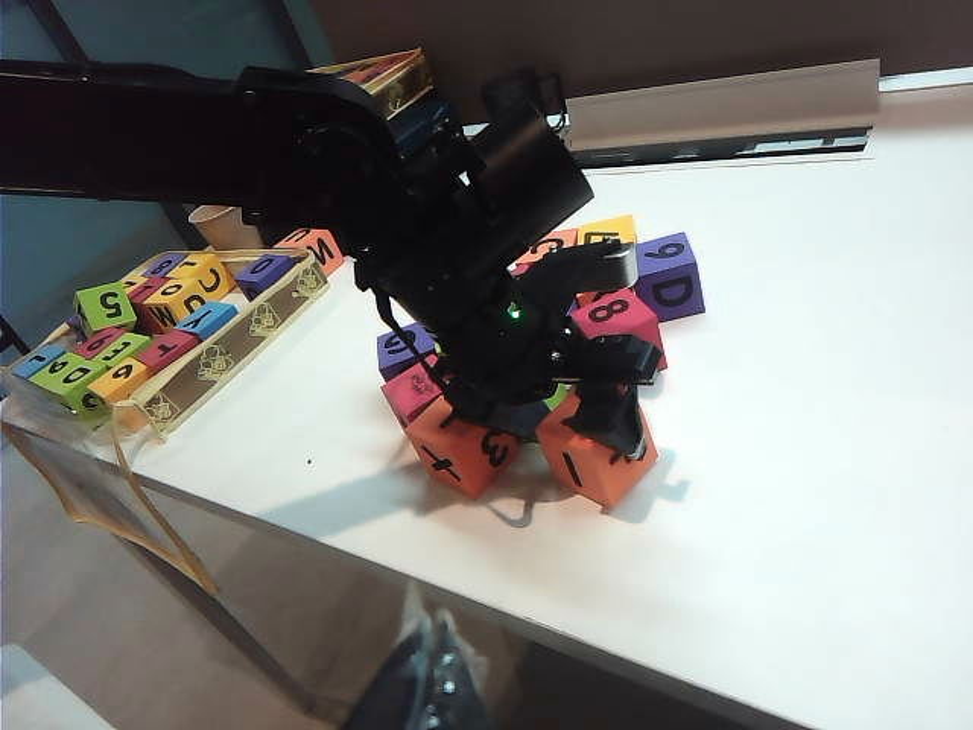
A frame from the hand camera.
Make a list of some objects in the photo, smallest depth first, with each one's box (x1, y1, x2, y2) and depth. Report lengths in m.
1. purple block: [377, 324, 435, 382]; 0.568 m
2. yellow block: [88, 357, 152, 403]; 0.686 m
3. pink block: [135, 328, 201, 374]; 0.709 m
4. green block: [29, 353, 108, 417]; 0.729 m
5. blue block: [176, 301, 237, 341]; 0.738 m
6. green block: [96, 333, 151, 368]; 0.748 m
7. purple block: [234, 254, 298, 300]; 0.789 m
8. blue block: [12, 344, 65, 379]; 0.800 m
9. green block: [74, 283, 137, 336]; 0.813 m
10. yellow block: [167, 252, 236, 300]; 0.887 m
11. purple block: [141, 252, 185, 278]; 0.920 m

